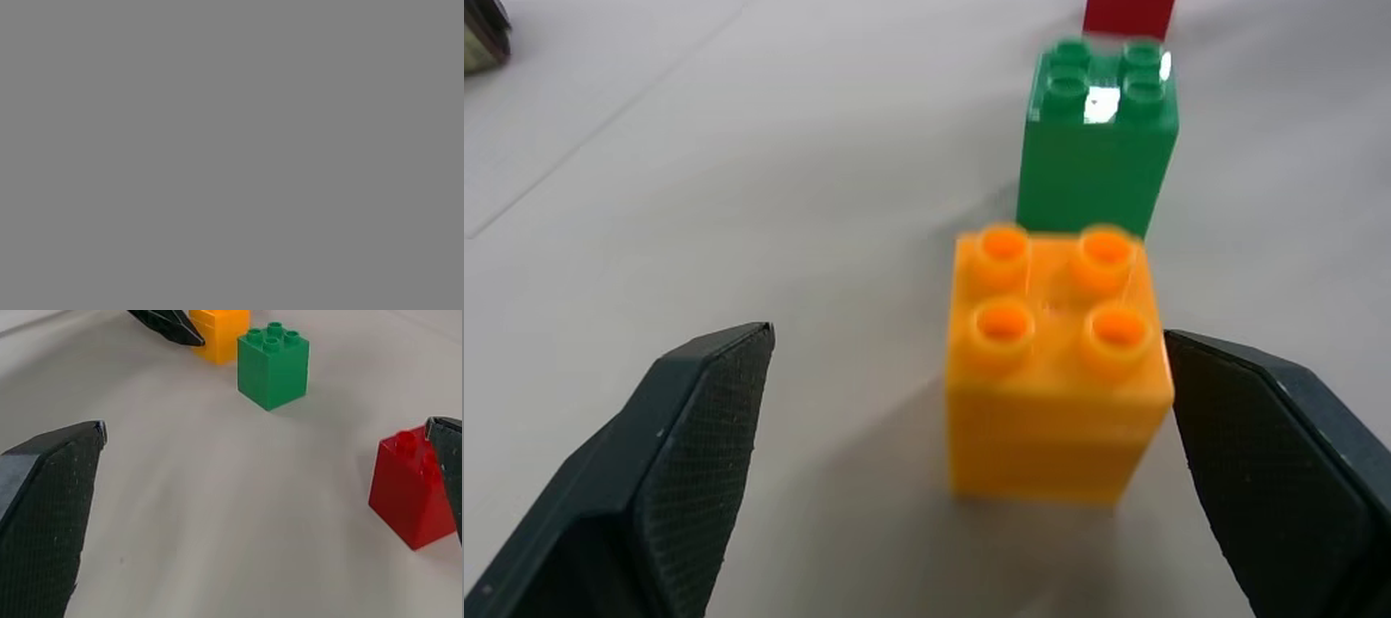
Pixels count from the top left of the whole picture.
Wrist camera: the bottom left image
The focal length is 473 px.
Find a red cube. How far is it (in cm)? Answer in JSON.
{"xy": [415, 483], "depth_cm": 18.7}
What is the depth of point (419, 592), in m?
0.181
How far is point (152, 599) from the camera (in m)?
0.181
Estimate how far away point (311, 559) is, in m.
0.194
